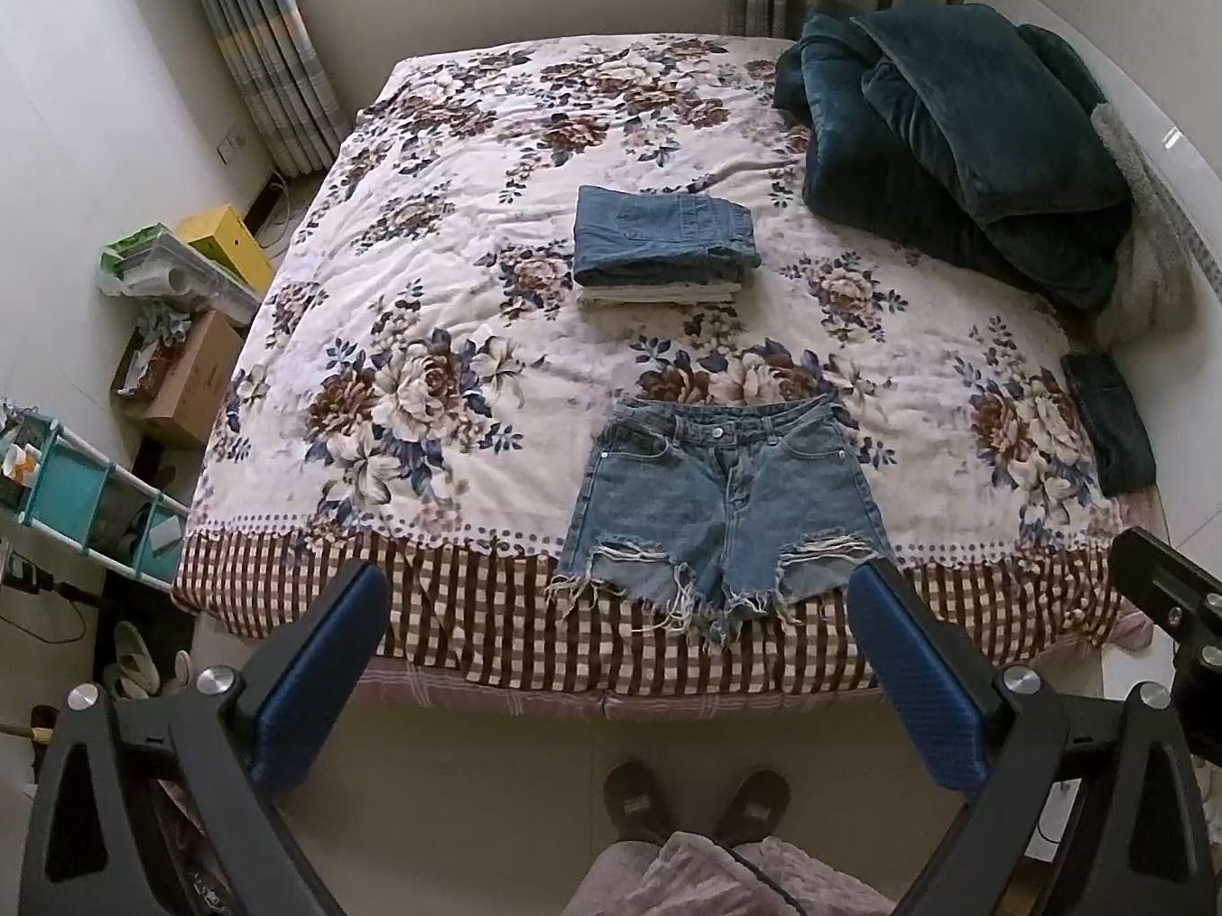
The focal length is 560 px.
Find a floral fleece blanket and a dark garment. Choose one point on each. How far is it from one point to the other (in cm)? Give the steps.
Floral fleece blanket: at (424, 383), depth ≈ 92.8 cm
Dark garment: at (630, 240), depth ≈ 95.0 cm
Difference across the image ≈ 43.8 cm
Depth difference = 95.0 - 92.8 = 2.2 cm
Distance = √(difference across the image² + depth difference²) = √(43.8² + 2.2²) = 43.9 cm
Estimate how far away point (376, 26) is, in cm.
169.0
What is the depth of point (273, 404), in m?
0.944
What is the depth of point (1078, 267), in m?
0.774
